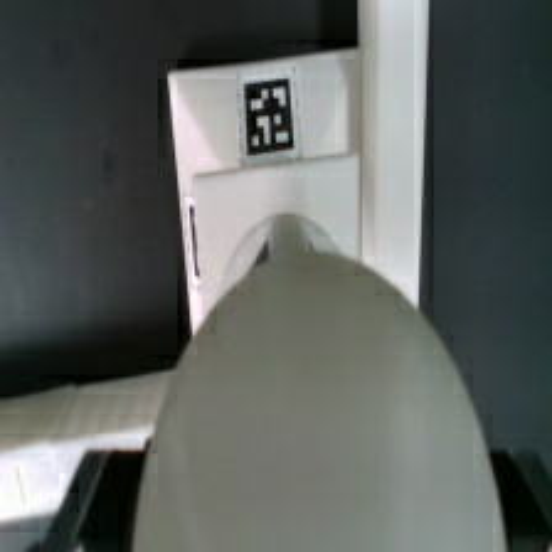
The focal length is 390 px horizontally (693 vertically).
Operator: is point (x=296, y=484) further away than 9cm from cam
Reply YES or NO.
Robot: NO
